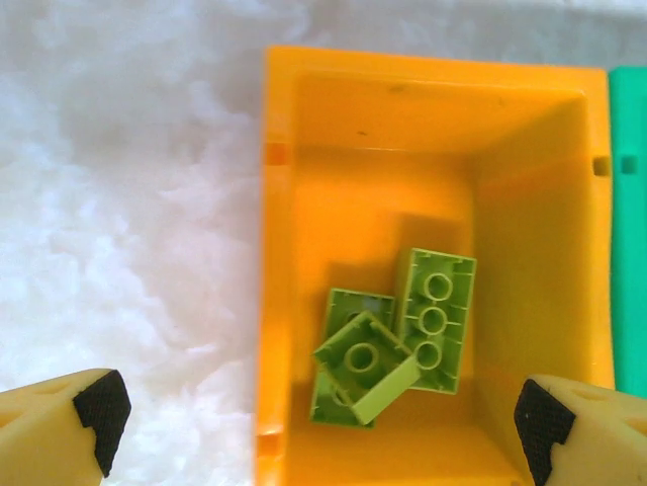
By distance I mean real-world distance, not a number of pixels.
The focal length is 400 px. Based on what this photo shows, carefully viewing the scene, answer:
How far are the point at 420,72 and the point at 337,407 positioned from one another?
0.487 feet

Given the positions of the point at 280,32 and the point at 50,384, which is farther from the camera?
the point at 280,32

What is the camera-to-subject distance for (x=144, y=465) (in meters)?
0.190

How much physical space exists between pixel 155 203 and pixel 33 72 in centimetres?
8.5

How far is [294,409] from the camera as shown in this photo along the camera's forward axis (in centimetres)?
19.5

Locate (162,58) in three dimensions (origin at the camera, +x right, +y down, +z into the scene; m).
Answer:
(-0.077, -0.094, 0.197)

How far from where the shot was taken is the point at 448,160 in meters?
0.207

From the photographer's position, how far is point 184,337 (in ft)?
0.637

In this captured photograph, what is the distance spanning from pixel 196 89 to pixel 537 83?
151 millimetres

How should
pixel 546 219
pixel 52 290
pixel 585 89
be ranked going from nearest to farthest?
pixel 585 89
pixel 546 219
pixel 52 290

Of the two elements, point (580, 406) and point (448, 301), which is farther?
point (448, 301)

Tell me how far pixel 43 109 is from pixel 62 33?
1.51 inches

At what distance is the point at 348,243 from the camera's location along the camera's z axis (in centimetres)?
20.3

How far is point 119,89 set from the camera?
19.4 cm

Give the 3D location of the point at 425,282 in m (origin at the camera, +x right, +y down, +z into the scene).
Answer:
(0.050, 0.017, 0.185)

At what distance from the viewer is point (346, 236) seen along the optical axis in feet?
0.664

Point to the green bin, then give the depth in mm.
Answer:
(629,233), 137 mm

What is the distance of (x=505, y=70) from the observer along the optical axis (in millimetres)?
136
